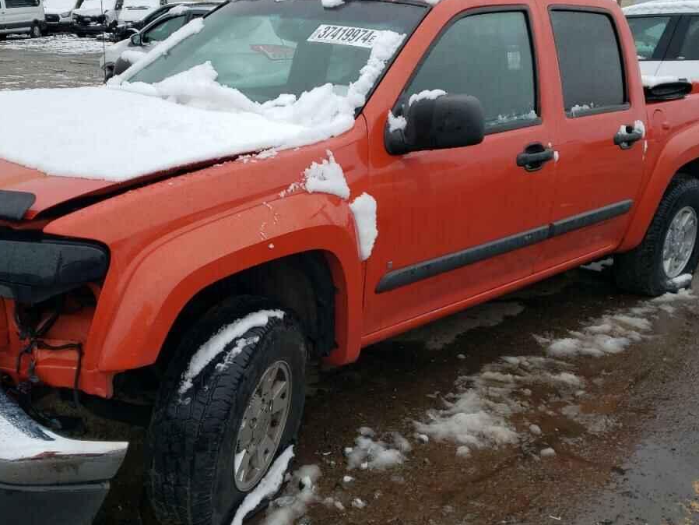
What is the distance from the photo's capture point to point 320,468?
303cm

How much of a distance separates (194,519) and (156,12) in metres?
20.2

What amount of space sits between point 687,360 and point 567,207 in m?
1.14

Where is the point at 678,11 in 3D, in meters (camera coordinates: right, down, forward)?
(3.34, -2.56, 8.02)

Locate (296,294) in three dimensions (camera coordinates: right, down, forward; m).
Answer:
(-0.20, 0.12, 2.87)

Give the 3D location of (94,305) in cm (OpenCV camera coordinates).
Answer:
(-76, 13, 223)

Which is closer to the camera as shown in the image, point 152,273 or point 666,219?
point 152,273

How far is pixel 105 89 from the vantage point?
333cm

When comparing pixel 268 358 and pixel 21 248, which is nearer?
pixel 21 248

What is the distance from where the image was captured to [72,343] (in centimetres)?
214

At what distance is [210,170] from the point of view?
236cm

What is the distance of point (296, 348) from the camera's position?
104 inches

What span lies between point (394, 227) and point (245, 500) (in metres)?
1.15

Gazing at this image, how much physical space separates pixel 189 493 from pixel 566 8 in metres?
3.03

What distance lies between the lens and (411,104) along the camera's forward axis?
288cm

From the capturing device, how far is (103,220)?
2052mm

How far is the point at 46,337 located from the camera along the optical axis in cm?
219

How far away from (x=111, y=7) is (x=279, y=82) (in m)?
27.8

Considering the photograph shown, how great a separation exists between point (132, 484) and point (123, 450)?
35.2 inches

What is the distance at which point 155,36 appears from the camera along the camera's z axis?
12216mm

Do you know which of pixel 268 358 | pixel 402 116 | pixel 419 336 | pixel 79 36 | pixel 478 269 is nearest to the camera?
pixel 268 358

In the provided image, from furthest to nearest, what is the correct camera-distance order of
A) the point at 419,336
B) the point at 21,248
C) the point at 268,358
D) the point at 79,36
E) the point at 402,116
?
the point at 79,36
the point at 419,336
the point at 402,116
the point at 268,358
the point at 21,248
